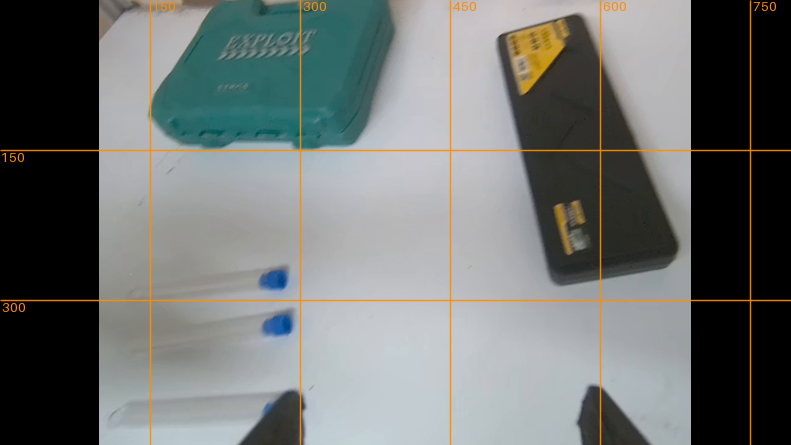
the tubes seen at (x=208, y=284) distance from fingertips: 36 cm
